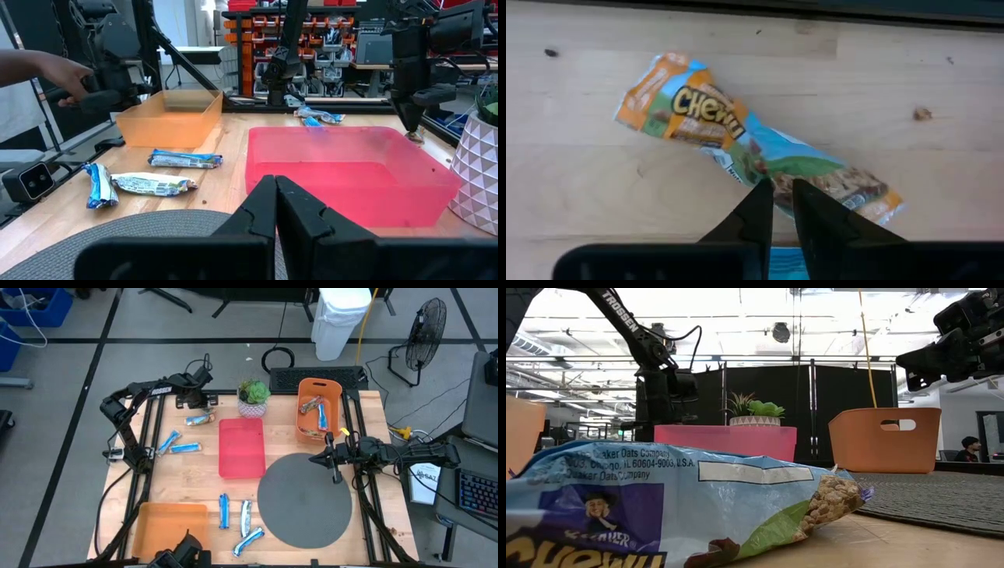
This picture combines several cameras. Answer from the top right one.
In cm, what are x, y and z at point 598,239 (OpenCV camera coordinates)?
(-7.7, 4.7, 12.1)

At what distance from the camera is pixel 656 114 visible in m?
0.112

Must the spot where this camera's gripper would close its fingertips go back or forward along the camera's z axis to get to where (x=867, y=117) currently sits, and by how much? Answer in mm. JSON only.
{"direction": "forward", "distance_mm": 19}

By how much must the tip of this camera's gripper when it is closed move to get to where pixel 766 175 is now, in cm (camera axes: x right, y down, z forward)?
(-0.6, -0.4, 0.5)

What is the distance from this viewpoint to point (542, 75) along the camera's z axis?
109mm

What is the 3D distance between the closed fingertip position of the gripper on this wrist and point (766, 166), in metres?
0.011

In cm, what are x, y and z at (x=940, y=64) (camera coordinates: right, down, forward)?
(9.7, -4.1, 13.2)

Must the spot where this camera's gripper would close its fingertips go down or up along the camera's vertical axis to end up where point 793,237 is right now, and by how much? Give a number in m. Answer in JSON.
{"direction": "down", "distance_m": 0.031}

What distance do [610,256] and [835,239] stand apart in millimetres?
49

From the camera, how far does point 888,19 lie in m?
0.125

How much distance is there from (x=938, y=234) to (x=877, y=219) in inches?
1.86

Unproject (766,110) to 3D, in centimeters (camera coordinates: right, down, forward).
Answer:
(0.5, -1.6, 12.3)

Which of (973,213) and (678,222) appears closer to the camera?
(678,222)

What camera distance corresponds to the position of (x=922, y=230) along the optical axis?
14.3 cm

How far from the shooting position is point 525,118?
11.0 centimetres

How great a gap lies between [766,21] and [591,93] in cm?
8.6

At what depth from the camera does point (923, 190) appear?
5.53 inches

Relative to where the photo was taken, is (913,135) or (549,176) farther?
(913,135)

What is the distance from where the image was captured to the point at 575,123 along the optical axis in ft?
0.371

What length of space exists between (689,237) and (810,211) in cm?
7.4

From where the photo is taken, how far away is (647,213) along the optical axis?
0.398 feet

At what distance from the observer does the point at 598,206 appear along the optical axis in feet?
0.388

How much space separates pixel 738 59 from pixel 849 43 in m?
0.055

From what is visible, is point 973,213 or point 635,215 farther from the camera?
point 973,213

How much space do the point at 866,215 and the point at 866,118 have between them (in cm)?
4.9
